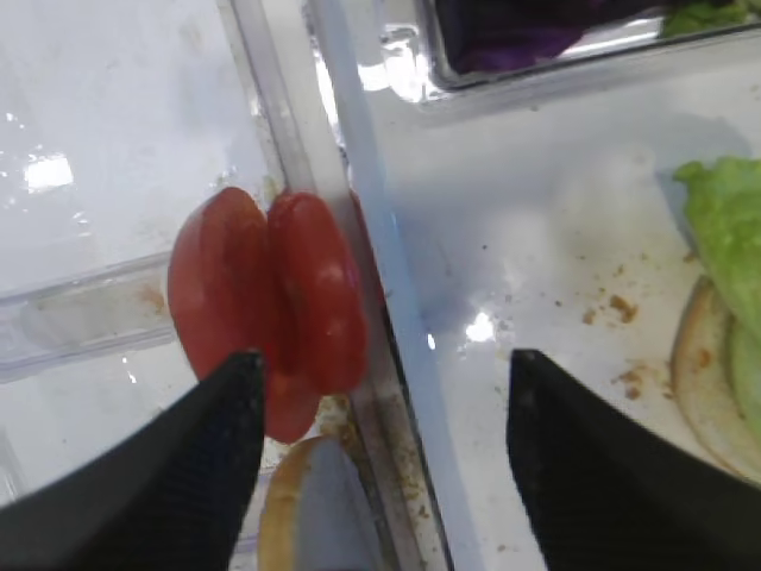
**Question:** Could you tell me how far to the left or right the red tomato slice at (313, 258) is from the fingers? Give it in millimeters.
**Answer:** It's 20 mm left.

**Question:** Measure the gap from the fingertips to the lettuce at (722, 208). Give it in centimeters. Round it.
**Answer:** Roughly 12 cm.

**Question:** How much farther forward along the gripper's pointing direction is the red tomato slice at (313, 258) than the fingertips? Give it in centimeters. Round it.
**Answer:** Still 5 cm.

